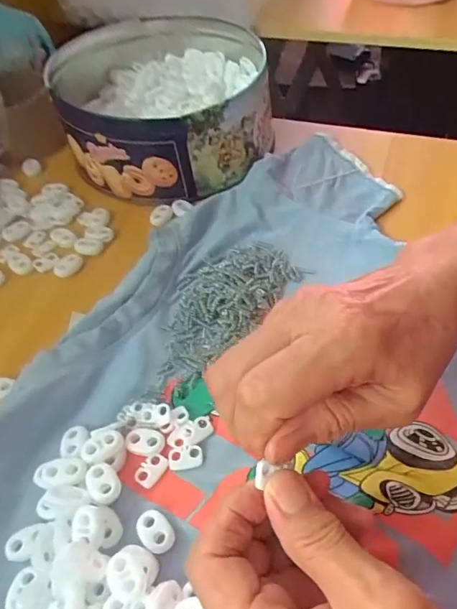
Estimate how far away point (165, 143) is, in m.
0.390
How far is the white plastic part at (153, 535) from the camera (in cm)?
23.2
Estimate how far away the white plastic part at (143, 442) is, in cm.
26.1
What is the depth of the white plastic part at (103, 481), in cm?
24.1
